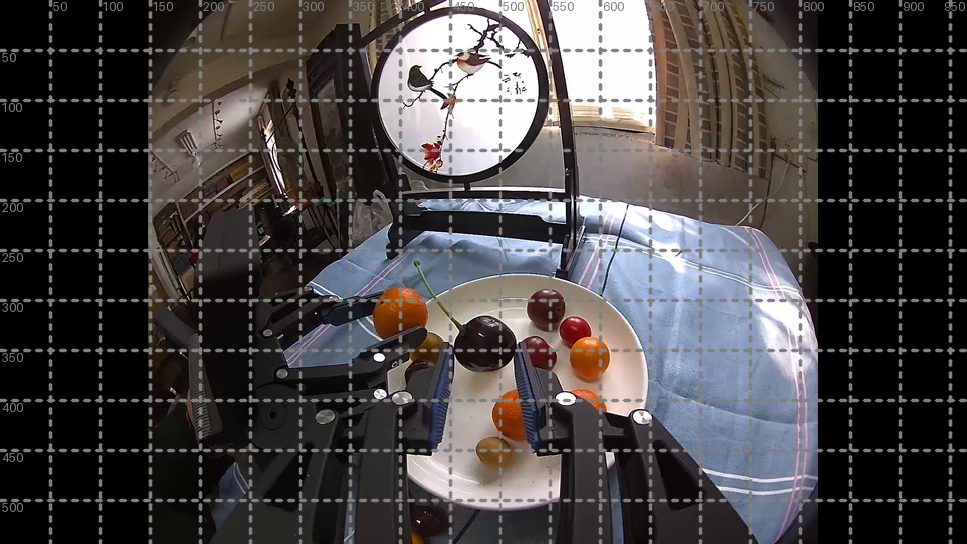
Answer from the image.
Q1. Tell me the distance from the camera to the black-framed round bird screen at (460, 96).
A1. 300 millimeters.

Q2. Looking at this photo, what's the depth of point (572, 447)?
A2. 56 millimeters.

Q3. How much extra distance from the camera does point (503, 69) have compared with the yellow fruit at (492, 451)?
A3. 92 millimeters.

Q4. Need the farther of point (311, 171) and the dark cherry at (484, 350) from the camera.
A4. Point (311, 171).

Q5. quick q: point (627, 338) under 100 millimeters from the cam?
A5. Nope.

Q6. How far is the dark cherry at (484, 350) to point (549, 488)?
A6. 123 millimeters.

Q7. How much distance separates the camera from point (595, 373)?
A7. 203 millimeters.

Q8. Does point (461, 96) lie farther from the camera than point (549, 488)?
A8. Yep.

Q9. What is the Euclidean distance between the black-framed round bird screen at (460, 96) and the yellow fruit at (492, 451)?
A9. 420 millimeters.

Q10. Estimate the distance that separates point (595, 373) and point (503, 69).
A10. 375 millimeters.

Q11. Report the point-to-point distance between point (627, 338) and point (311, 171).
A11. 2383 millimeters.

